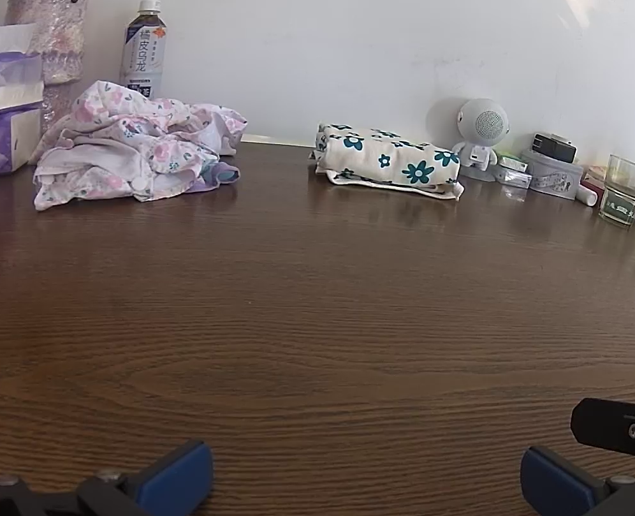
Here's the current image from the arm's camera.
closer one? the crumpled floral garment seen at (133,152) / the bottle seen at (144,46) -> crumpled floral garment
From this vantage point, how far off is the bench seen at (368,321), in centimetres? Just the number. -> 26.3
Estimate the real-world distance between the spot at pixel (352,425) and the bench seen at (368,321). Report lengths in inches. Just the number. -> 3.4
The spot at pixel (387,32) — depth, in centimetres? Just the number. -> 69.4
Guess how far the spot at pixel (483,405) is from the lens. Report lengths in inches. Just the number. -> 8.1
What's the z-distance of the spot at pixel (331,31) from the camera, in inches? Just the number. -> 26.9
